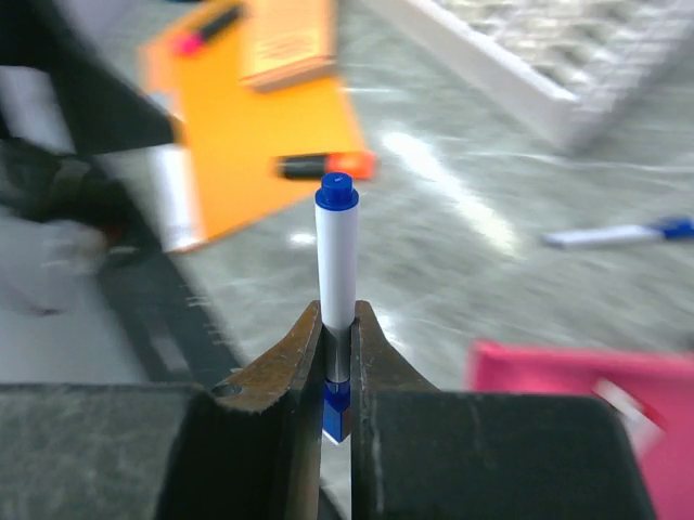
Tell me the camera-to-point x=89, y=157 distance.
9.2 in
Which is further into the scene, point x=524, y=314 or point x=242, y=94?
point x=242, y=94
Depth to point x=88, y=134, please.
9.0 in
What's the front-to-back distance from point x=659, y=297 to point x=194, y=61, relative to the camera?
9.9 in
